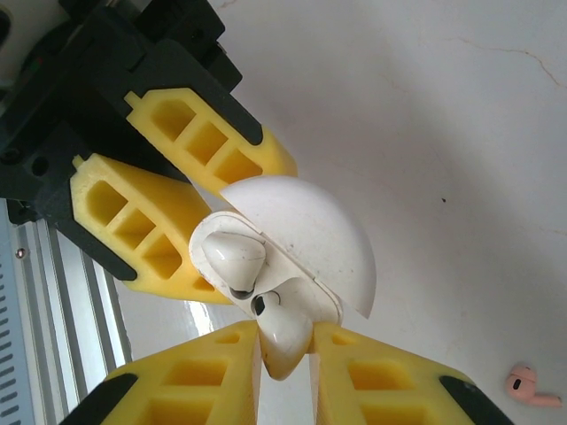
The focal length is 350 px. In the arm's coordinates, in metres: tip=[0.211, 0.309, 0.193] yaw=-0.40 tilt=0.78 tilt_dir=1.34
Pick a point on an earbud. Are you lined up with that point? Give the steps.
Earbud: at (286, 331)
Spot straight below the gripper: (286, 336)
Error right in the image ≈ 0.002 m
Error up in the image ≈ 0.002 m
Image right, in the arm's axes = (cos(yaw), sin(yaw)) = (cos(-0.40), sin(-0.40)) = (0.921, -0.389)
Image up, in the arm's axes = (-sin(yaw), cos(yaw)) = (0.389, 0.921)
Move = error right · image right + error up · image up = 0.002 · (0.921, -0.389) + 0.002 · (0.389, 0.921) = (0.003, 0.001) m
Goal = tip + move = (0.211, 0.309) + (0.003, 0.001) = (0.214, 0.310) m
Distance to move = √(0.003² + 0.001²) = 0.003 m
Lined up (within 0.02 m)? 0.003 < 0.02, so yes
